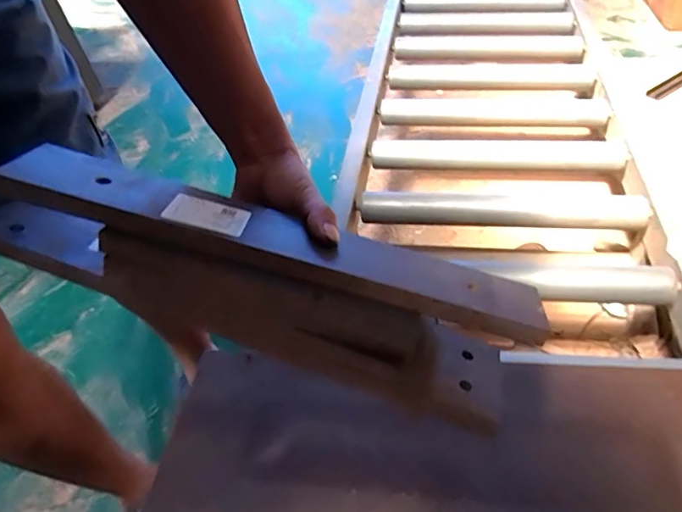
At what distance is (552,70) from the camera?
1.268m

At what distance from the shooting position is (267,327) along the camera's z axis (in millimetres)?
395

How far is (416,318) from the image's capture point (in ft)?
1.292

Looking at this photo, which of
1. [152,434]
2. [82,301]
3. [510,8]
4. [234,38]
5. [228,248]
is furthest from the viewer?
[510,8]

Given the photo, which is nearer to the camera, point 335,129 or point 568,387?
point 568,387

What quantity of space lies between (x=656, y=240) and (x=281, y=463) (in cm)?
67.9

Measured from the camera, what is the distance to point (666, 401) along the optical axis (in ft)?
1.843

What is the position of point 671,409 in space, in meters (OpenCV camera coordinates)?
(0.386, 0.180, 0.555)

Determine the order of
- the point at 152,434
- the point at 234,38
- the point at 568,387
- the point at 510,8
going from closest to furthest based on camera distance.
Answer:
the point at 234,38 → the point at 568,387 → the point at 152,434 → the point at 510,8

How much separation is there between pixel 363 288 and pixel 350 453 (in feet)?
0.913

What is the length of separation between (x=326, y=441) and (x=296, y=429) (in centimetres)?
4.0

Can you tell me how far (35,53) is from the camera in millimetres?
522

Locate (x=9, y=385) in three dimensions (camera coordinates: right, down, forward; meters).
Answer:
(-0.342, 0.134, 0.551)

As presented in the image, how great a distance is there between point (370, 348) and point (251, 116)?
231mm

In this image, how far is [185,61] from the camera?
44.0cm

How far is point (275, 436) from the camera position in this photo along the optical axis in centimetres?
59.8

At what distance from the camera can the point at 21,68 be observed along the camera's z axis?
515mm

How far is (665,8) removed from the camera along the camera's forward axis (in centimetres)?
175.8

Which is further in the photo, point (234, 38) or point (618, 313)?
point (618, 313)

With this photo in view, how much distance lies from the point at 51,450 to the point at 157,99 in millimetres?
1413

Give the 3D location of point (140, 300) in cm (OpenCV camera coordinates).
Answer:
(-16.1, 3.6, 41.8)

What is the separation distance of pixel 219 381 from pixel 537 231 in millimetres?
752

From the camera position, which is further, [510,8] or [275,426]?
[510,8]
